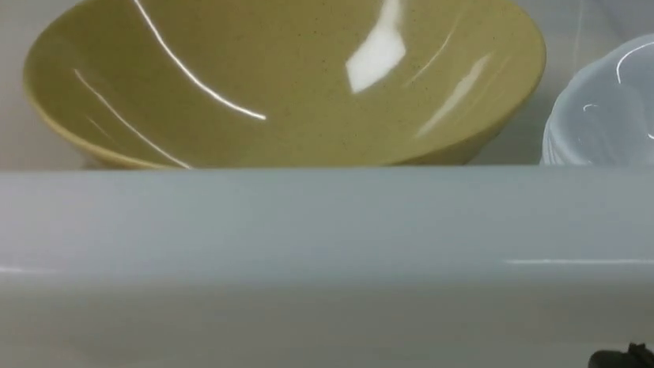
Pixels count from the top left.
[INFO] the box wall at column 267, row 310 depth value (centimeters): 12
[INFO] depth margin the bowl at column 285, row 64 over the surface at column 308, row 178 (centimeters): 28
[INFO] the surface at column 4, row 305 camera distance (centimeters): 12
